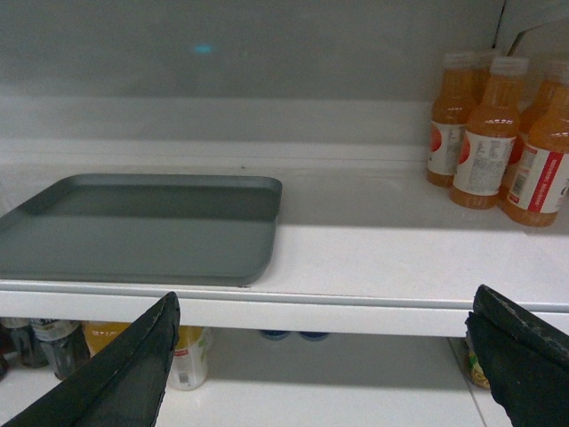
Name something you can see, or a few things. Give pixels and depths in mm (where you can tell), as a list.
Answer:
- tray (134, 228)
- shelf (391, 258): 397 mm

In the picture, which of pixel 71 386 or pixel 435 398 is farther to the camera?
pixel 435 398

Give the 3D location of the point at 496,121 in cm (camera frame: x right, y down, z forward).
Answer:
(26.5, -12.3, 44.7)

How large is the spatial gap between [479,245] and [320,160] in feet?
1.000

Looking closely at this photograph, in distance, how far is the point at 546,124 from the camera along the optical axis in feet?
1.407

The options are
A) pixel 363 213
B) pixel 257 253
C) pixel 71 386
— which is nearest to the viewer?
pixel 71 386

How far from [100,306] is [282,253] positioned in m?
0.194

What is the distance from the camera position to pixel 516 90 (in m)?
0.436

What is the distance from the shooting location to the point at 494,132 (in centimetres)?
44.8

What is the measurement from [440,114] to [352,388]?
0.456 metres

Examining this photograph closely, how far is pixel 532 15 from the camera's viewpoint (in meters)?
0.450

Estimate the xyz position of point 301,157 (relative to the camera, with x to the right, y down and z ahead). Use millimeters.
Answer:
(23, -109, 632)

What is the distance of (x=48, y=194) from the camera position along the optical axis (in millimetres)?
517

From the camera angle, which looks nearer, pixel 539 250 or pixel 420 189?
pixel 539 250

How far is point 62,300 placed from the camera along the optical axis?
0.350 m

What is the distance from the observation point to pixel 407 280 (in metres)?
0.363

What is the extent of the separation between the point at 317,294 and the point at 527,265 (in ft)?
0.797

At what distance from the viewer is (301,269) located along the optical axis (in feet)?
1.243
